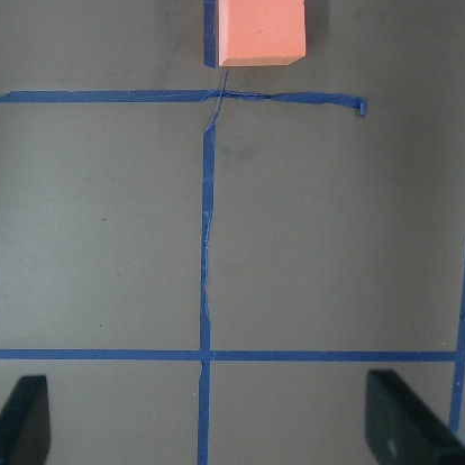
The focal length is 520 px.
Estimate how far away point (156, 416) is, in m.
0.50
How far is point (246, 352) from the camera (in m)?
0.49
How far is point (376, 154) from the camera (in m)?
0.46
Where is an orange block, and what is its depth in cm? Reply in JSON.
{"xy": [261, 3], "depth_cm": 38.2}
